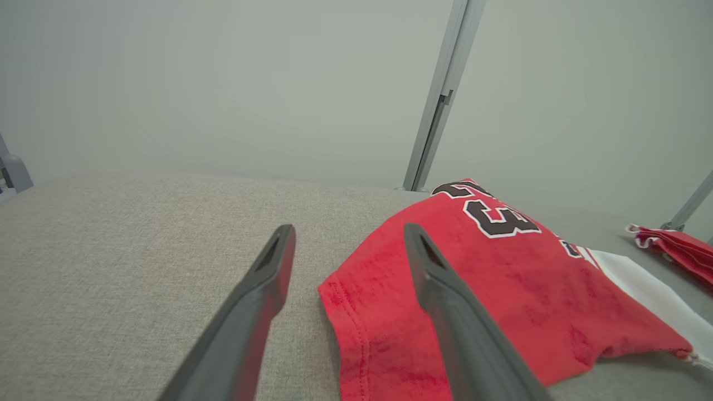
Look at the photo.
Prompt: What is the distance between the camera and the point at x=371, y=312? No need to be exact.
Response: approx. 0.17 m

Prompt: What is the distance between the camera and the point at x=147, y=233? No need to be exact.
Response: approx. 0.26 m

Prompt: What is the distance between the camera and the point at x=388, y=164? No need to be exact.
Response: approx. 0.73 m

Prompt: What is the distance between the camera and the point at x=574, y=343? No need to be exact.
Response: approx. 0.21 m

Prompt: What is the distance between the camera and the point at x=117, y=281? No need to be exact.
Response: approx. 0.21 m

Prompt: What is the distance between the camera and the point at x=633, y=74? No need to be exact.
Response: approx. 0.66 m

